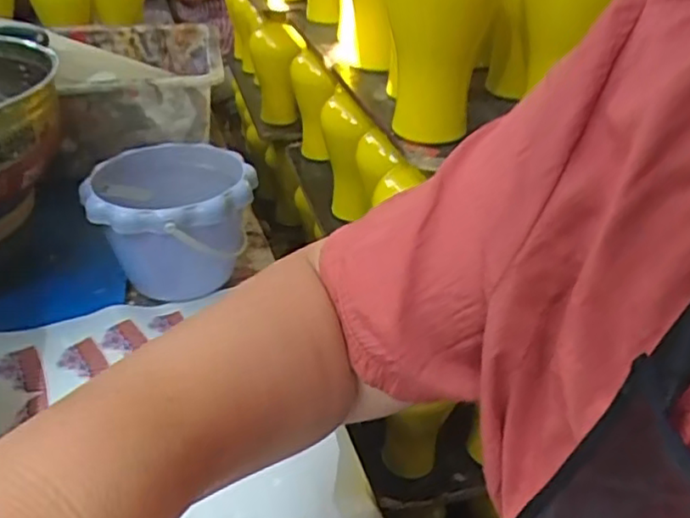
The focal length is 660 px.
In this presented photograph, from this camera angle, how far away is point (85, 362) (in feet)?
1.87

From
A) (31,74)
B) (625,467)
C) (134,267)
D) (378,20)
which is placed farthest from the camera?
(378,20)

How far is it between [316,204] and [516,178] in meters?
0.84

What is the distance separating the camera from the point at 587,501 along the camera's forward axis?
0.25 metres

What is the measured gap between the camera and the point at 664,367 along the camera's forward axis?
0.23m

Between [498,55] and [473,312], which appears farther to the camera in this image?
[498,55]

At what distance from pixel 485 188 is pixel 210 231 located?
1.227ft

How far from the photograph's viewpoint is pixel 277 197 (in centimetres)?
156.4

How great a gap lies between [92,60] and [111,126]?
0.448 feet

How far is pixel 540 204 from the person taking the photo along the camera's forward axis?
0.25m

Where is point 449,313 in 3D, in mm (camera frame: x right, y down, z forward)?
(46, 24, 291)

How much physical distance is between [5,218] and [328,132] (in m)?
0.42

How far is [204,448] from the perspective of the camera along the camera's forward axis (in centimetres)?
23.1

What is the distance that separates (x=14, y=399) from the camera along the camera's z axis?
1.760 ft

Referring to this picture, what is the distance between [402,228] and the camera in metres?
0.30

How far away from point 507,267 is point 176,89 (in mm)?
694

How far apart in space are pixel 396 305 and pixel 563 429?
0.291 ft

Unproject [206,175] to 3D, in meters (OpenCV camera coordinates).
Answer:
(-0.149, -0.090, 0.709)

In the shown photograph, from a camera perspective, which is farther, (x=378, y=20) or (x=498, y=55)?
(x=378, y=20)

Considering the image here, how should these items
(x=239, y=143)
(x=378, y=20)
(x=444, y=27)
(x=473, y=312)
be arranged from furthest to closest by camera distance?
(x=239, y=143), (x=378, y=20), (x=444, y=27), (x=473, y=312)

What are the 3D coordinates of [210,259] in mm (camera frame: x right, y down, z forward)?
(-134, 0, 652)

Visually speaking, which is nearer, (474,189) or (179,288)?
(474,189)

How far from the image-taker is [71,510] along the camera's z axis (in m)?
0.18
